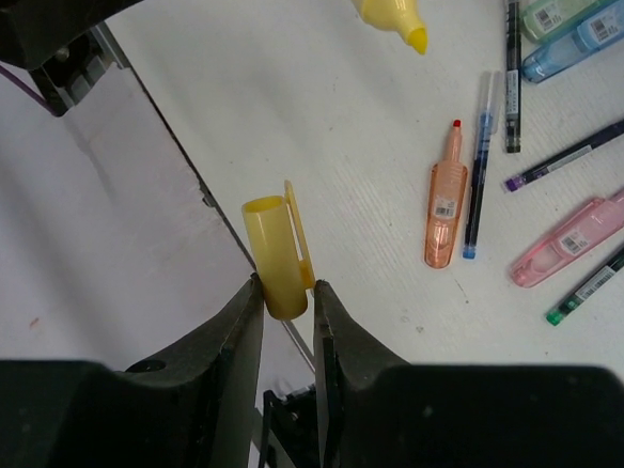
Quick one: the surface at (486, 141) nearer the lens than the matching yellow cap seen at (277, 252)? Return a boolean. -> false
How long would a straight line from the matching yellow cap seen at (277, 252) to the surface at (196, 303) be in cm? Roughly is fine. Digits only. -> 34
What distance is the surface at (153, 0) from the camera at in cm? Roughly is fine. Digits only. -> 39
what depth is the surface at (62, 166) at
Use cm. Roughly is fine. Digits only. -> 48
